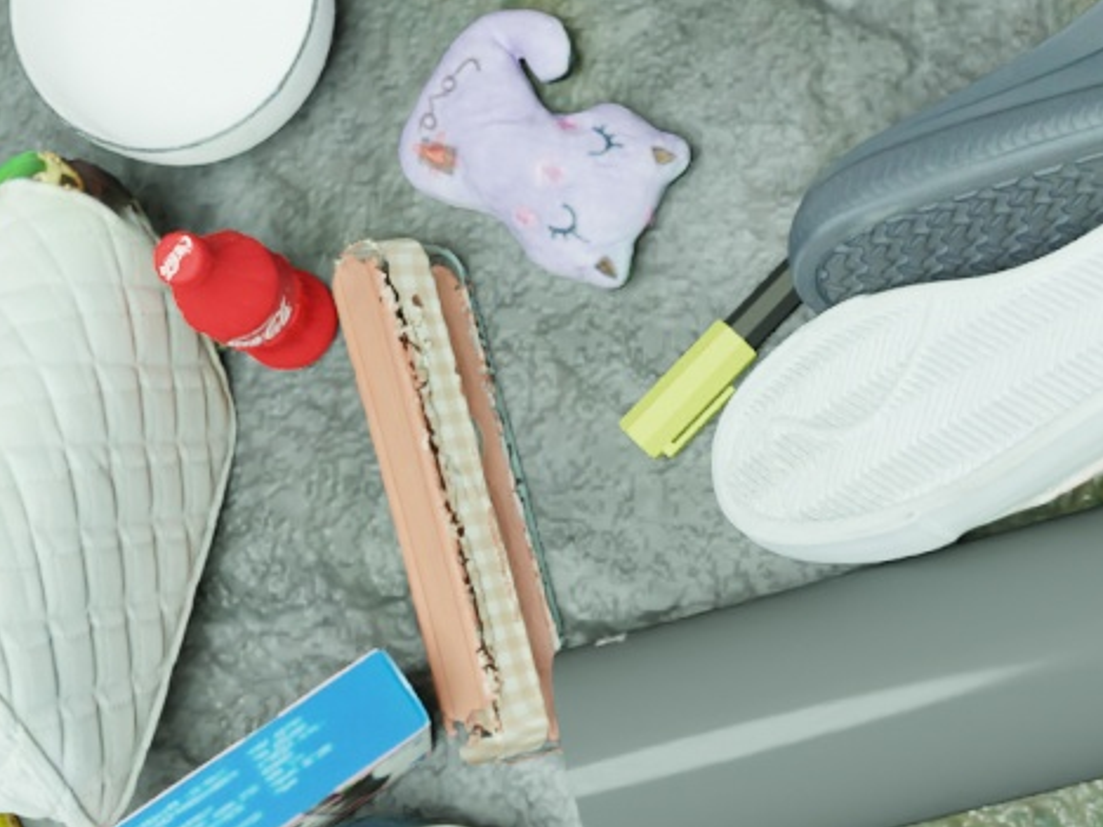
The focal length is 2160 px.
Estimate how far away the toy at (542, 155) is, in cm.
75.1
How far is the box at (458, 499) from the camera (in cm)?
75.1
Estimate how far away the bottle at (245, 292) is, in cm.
72.6
